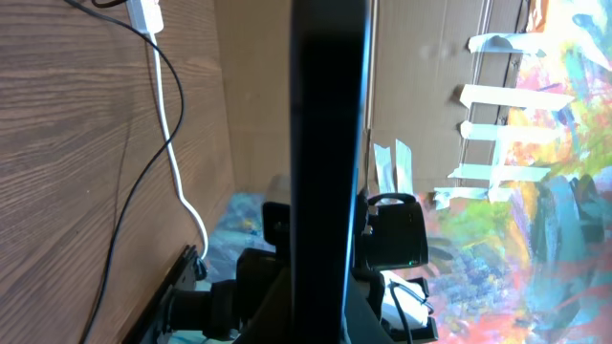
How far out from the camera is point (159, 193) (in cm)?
54.2

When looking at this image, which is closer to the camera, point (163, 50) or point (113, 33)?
point (113, 33)

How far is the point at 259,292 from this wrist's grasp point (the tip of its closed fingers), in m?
0.124

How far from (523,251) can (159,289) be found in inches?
47.79

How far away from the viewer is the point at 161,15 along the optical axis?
0.503 m

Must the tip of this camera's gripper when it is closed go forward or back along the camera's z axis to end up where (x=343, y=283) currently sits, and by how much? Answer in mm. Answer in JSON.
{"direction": "back", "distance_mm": 38}

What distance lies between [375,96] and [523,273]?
2.967 feet

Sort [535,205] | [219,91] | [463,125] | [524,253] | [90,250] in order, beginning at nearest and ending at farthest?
1. [90,250]
2. [219,91]
3. [463,125]
4. [535,205]
5. [524,253]

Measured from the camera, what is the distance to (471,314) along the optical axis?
124.7 cm

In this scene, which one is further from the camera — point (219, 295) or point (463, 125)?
point (463, 125)

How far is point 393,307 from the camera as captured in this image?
414 mm

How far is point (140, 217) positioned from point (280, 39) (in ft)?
2.044

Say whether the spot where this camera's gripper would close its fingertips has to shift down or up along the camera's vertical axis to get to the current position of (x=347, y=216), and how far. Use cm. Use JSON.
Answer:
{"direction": "up", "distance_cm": 2.6}

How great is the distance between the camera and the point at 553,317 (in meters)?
1.225

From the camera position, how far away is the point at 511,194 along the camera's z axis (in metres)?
1.044

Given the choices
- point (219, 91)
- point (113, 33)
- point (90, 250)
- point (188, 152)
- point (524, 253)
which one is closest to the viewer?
point (90, 250)

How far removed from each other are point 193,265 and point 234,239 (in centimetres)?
48.0

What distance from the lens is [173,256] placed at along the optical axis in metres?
0.591

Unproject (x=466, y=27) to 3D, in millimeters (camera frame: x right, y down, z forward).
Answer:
(440, -401, 849)

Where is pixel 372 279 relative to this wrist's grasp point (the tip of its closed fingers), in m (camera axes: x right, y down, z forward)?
(0.047, 0.041, 0.121)

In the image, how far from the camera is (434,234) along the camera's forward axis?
1.111 metres

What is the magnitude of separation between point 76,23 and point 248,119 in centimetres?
61.3

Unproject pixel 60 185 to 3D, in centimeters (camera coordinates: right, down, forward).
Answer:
(-26.7, 1.4, 33.3)

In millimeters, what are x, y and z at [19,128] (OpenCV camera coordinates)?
(-269, -41, 289)

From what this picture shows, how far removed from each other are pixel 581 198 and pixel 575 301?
45.0 centimetres

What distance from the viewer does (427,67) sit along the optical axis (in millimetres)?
888
